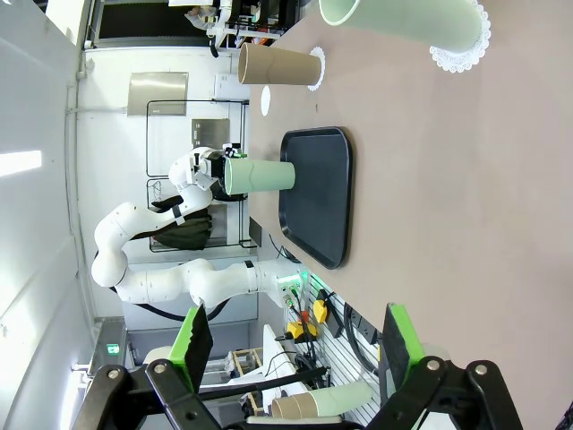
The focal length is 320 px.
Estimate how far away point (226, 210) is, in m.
4.561
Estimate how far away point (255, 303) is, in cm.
466.8
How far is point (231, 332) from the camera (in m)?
5.037
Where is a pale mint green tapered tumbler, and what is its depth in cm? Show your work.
Location: (247, 175)
Edge pixels: (225, 176), (295, 176)
Apparent size = 295 - 225 = 70 px
Physical size ~ 16.5 cm
Depth = focal length * physical size / apparent size = 320 * 16.5 / 70 = 75.4 cm
